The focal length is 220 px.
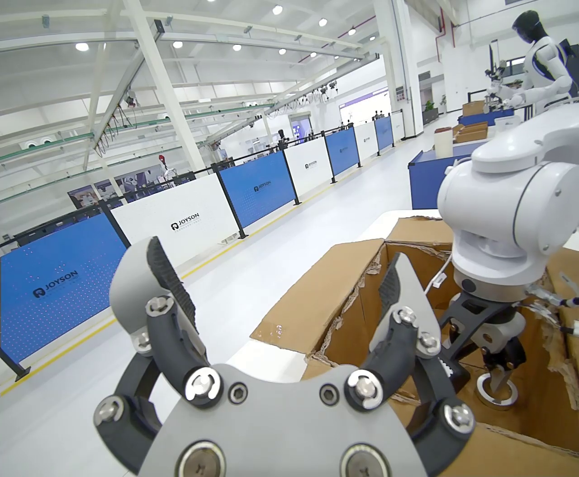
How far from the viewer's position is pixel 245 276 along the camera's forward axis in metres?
2.275

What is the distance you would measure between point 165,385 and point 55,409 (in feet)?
2.945

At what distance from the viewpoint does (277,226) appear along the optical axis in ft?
11.156

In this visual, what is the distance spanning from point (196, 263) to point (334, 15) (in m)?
9.344

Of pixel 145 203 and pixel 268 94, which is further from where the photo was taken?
pixel 268 94

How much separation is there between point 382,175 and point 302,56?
699.5 cm

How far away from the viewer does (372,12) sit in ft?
24.818

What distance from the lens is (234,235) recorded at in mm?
3377

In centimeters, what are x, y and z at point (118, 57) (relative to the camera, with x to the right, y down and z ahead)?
(-360.1, -411.9, 438.9)

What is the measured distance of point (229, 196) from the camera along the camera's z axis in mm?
3125

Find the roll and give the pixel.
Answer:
(497, 396)

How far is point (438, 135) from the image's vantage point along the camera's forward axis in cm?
99.1

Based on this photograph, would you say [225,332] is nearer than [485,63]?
Yes

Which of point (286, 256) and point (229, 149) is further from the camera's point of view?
point (229, 149)

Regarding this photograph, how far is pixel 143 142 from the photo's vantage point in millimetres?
7135

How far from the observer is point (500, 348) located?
0.220m

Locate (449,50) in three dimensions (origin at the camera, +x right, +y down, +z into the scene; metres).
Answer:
(8.215, -9.477, 9.618)
